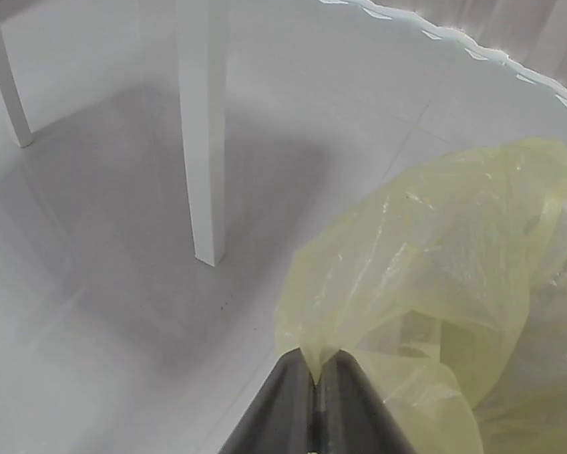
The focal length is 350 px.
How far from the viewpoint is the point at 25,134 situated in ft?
1.483

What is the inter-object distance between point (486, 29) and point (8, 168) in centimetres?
134.4

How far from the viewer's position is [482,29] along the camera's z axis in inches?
37.42

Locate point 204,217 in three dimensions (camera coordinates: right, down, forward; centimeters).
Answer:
(-7.4, -0.8, 31.8)

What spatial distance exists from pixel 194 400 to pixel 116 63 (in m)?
0.664

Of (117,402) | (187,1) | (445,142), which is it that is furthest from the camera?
(445,142)

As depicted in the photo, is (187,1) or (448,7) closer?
(187,1)

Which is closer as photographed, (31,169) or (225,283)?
(225,283)

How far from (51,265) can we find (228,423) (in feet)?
0.852

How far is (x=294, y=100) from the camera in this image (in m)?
0.634

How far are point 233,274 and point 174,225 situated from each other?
0.099 meters

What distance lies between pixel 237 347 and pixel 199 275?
92 millimetres

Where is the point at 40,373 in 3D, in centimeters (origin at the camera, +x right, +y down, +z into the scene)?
(-23.5, 14.8, 29.1)

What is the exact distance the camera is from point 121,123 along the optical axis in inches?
20.79

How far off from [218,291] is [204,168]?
15.9 centimetres

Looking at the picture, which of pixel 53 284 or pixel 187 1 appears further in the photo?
pixel 53 284

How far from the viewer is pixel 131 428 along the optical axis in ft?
0.918

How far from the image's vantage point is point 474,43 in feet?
3.292

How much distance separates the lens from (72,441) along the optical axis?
0.856 ft

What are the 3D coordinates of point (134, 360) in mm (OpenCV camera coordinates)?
(-144, 132, 318)

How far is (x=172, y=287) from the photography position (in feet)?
1.221

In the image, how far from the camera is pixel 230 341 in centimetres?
34.6

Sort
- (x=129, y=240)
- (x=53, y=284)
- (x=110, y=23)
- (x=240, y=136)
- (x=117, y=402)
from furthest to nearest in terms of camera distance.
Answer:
1. (x=110, y=23)
2. (x=240, y=136)
3. (x=129, y=240)
4. (x=53, y=284)
5. (x=117, y=402)
